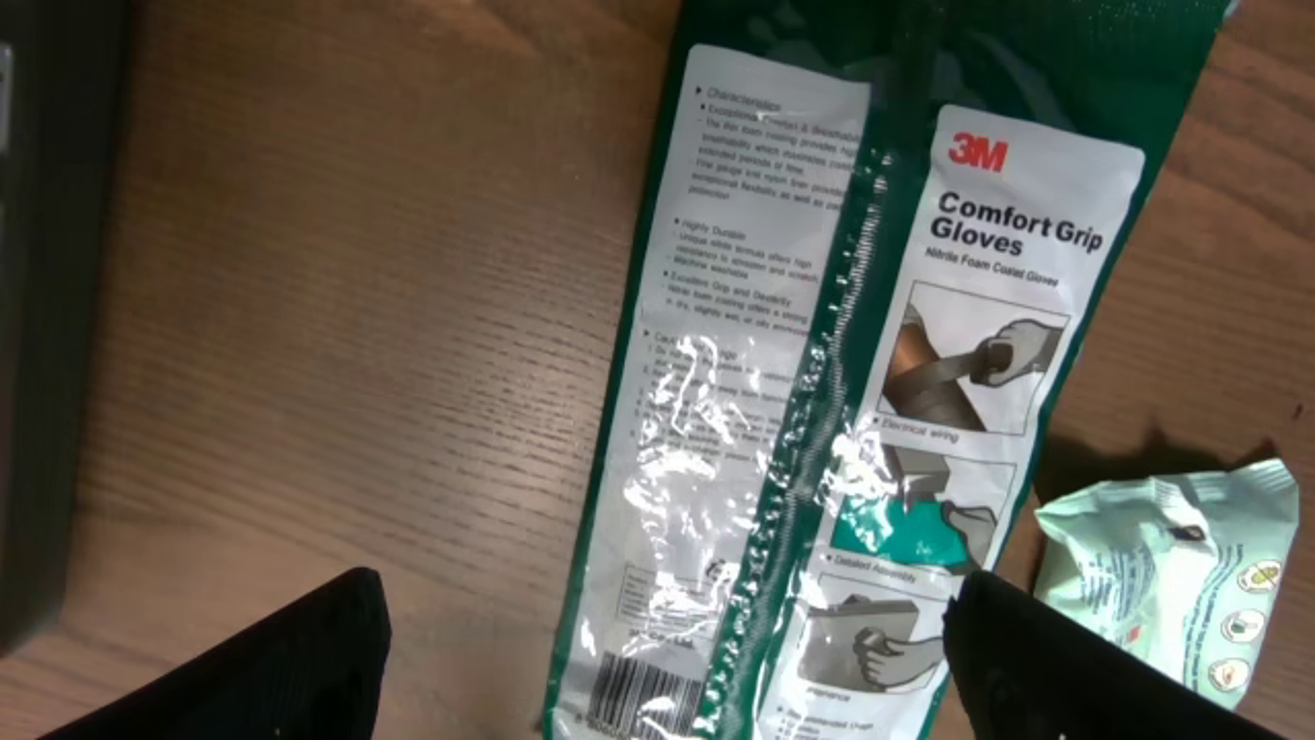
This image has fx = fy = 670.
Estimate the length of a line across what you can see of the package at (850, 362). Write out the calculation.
Physical span ≈ 13.0 cm
Endpoints: (621, 317), (1053, 402)
Span in the image = √((1053 − 621)² + (402 − 317)²) = 440 px
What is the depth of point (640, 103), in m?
0.190
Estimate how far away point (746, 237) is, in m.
0.186
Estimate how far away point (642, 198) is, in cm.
19.7
